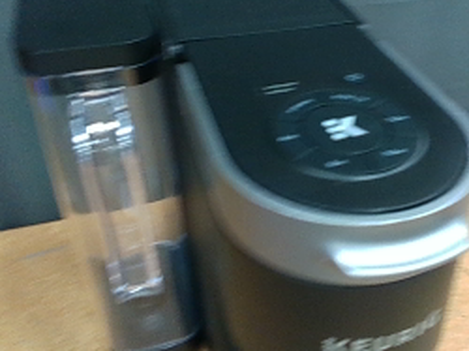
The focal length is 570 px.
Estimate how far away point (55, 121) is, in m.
0.328
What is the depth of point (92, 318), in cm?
52.7
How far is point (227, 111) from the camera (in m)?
0.264
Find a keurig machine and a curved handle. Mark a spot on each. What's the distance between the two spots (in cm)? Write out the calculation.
Keurig machine: pixel (332, 167), depth ≈ 23.1 cm
Curved handle: pixel (104, 130), depth ≈ 31.2 cm
Offset across the image ≈ 12.1 cm
Depth offset = 31.2 - 23.1 = 8.1 cm
Distance = √(offset across the image² + depth offset²) = √(12.1² + 8.1²) = 14.6 cm
